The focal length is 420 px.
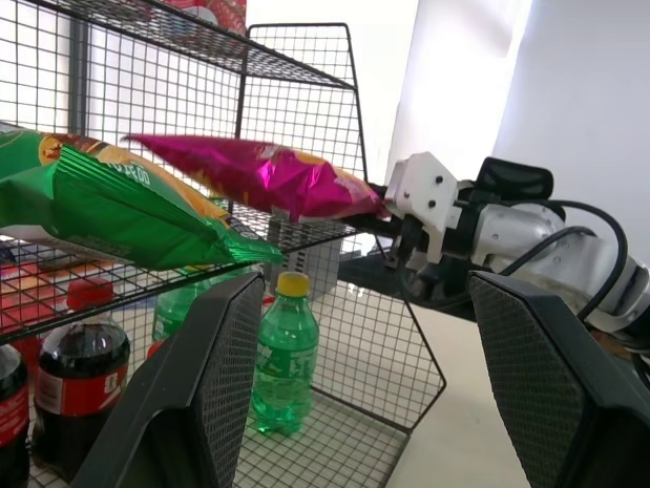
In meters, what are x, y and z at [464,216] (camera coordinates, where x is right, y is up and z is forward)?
(0.107, 0.021, 0.315)

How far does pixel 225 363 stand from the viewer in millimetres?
71

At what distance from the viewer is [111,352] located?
0.982ft

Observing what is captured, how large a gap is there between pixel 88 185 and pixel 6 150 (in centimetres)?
5.8

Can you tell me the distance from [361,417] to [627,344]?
10.18 inches

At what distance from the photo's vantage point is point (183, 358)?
6.5cm

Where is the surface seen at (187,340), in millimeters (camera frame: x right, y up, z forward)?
(-23, -16, 69)

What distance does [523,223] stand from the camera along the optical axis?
0.305 meters

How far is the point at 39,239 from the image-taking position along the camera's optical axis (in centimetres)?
14.4

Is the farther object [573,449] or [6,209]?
[6,209]

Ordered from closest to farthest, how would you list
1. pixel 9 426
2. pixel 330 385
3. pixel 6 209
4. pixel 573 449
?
1. pixel 573 449
2. pixel 6 209
3. pixel 9 426
4. pixel 330 385

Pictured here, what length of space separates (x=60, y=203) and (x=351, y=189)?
192 millimetres

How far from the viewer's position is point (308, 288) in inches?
14.92

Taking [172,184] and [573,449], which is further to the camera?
[172,184]

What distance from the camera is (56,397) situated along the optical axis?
284mm

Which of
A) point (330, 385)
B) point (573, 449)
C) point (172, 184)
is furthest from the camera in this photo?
point (330, 385)

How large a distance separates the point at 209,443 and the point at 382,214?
0.925 feet

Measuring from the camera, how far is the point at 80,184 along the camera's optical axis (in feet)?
0.418

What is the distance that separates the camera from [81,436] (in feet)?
0.980

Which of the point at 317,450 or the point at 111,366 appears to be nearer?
the point at 111,366

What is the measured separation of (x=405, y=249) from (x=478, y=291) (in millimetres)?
212

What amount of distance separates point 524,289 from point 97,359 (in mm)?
300

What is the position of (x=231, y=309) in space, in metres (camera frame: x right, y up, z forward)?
(-0.018, -0.013, 0.079)
